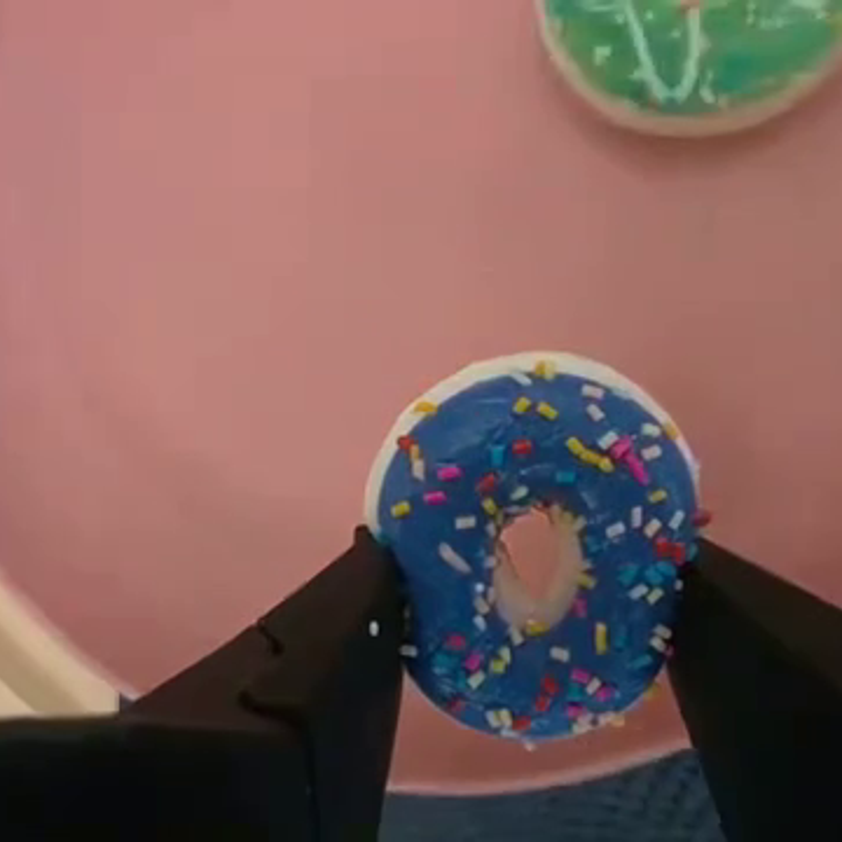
* **proximity winner the pink plate vs the blue-iced donut seen at <536, 433>:** the blue-iced donut
* **the blue-iced donut seen at <536, 433> width:** 3.6 cm
* **3D distance between the small green donut seen at <686, 68> and the pink plate seen at <218, 211>:** 8.6 cm
